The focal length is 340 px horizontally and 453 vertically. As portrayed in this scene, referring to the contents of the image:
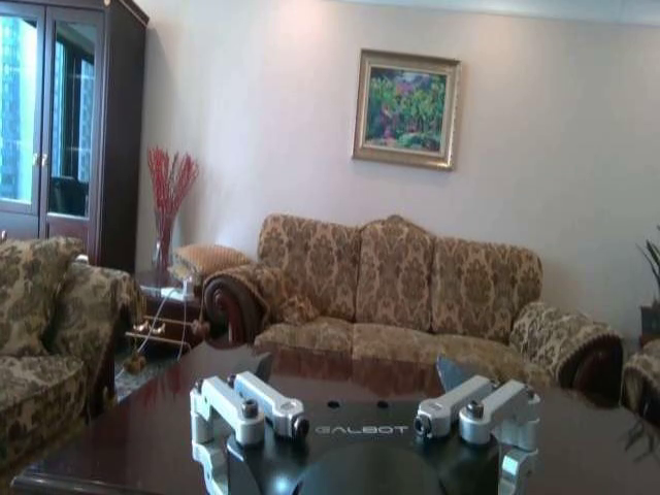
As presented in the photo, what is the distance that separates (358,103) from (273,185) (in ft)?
2.784

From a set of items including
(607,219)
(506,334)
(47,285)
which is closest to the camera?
(47,285)

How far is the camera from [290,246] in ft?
8.055

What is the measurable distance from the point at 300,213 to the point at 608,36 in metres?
2.600

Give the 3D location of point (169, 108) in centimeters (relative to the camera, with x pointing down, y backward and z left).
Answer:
(-90.3, -282.7, 139.6)

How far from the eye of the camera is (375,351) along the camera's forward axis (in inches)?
70.69

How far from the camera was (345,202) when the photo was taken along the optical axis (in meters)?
2.740

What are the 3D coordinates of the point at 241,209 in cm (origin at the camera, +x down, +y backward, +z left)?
(-25.8, -280.0, 77.3)

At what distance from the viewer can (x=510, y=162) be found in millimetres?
2642

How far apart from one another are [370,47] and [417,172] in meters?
0.838

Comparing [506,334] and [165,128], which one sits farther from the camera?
[165,128]

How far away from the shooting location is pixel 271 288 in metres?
2.035

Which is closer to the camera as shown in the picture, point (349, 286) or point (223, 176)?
point (349, 286)

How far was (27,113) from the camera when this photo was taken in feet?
8.268

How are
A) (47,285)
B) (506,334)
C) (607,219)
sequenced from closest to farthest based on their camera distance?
(47,285) → (506,334) → (607,219)

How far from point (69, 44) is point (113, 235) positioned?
42.73 inches

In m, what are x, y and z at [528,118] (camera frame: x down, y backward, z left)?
(-0.783, -2.627, -1.529)

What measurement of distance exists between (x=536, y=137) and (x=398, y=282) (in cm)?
142.5

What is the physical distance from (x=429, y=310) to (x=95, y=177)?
2.544m

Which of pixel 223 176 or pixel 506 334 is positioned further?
pixel 223 176

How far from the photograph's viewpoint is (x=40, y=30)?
2.440m

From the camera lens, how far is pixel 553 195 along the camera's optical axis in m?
2.621

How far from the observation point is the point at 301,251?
2446 mm
